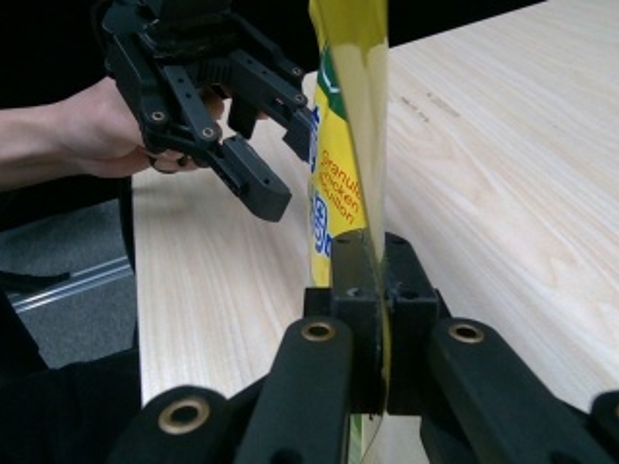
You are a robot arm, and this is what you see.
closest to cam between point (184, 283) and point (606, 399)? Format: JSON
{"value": "point (606, 399)"}

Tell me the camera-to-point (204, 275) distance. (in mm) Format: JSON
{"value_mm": 287}

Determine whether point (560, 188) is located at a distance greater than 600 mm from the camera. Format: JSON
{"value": false}

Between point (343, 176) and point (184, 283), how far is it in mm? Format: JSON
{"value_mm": 198}

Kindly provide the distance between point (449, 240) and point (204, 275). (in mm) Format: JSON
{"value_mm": 165}

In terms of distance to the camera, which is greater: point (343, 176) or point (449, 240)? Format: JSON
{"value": "point (449, 240)"}

